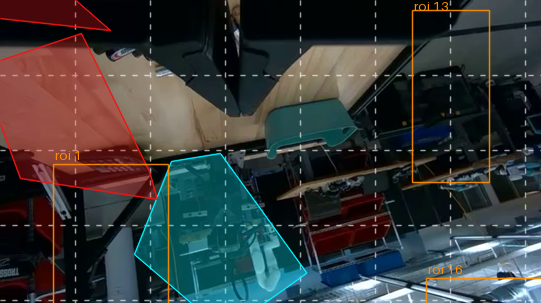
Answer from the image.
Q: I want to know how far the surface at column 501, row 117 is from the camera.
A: 10.4 ft
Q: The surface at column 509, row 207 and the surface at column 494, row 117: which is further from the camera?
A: The surface at column 509, row 207
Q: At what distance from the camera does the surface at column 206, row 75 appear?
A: 0.2 ft
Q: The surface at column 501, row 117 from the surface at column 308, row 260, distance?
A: 9.6 ft
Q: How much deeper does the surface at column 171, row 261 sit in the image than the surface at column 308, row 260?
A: 2.4 ft
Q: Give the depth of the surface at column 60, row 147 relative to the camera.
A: 1.7 ft
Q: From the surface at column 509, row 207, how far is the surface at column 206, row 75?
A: 19.2 ft
